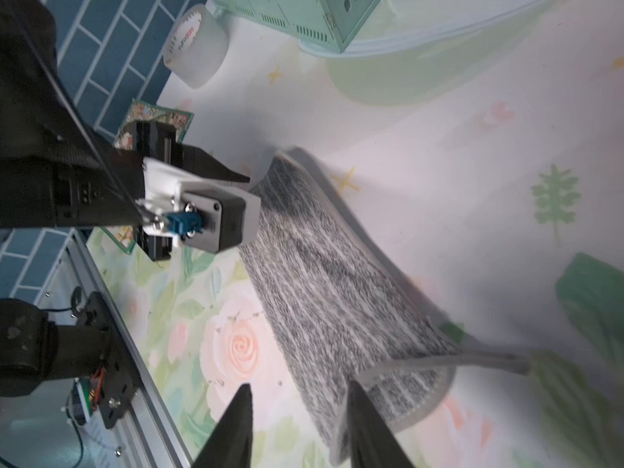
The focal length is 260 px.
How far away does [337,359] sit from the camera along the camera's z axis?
0.649 feet

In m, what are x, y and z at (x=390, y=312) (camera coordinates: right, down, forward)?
(0.055, 0.053, 0.191)

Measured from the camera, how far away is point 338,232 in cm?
22.5

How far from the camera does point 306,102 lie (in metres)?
0.288

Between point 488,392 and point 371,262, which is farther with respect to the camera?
point 371,262

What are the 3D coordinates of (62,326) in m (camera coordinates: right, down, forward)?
(-0.316, 0.109, 0.305)

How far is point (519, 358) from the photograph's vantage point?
15.6 centimetres

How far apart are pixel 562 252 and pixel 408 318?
0.091 meters

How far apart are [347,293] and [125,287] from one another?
1.133ft

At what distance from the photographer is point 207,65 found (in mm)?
387

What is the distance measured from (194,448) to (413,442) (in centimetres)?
20.4

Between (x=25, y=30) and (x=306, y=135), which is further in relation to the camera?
(x=306, y=135)

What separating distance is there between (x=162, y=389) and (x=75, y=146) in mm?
254

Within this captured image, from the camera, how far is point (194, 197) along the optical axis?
5.72 inches

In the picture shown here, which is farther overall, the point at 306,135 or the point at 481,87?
the point at 306,135

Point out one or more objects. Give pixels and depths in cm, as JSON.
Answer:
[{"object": "tape", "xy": [194, 44], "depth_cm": 36.5}]

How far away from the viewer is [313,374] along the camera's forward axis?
8.05 inches

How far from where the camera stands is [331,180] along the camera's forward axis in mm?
246
